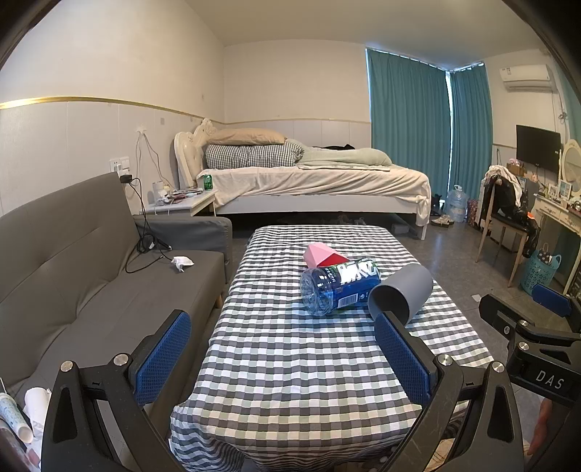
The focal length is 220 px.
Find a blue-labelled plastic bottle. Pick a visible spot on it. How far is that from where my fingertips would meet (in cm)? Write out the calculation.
Where the fingertips would meet: pixel (281, 306), depth ~ 13.1 cm
Blue-labelled plastic bottle: pixel (327, 289), depth ~ 29.0 cm
Ahead = object depth - fingertip depth = 29.0 - 13.1 = 15.9 cm
Right of the fingertips ~ 6.1 cm
Down from the fingertips ~ 1.9 cm
Straight-line distance = sqrt(ahead**2 + right**2 + down**2) = sqrt(15.9**2 + 6.1**2 + 1.9**2) = 17.1 cm
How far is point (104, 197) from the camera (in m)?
0.76
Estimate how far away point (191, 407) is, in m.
0.18
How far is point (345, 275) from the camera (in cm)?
30.1
